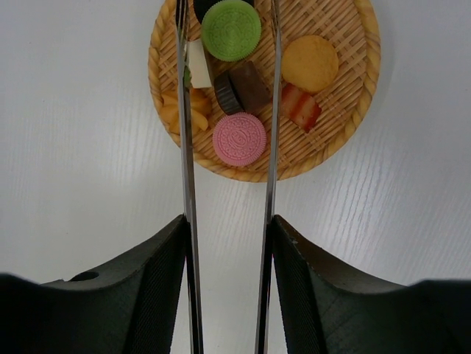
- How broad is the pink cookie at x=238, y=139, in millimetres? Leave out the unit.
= 44
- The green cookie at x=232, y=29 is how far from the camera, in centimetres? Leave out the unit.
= 20.8
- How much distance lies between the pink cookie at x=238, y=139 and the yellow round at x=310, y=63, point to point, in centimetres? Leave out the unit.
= 7.8
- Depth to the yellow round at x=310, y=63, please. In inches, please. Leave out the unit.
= 8.3
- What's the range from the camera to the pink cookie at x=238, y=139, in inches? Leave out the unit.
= 9.2
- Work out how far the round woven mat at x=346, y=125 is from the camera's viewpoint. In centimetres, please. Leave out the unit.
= 21.5
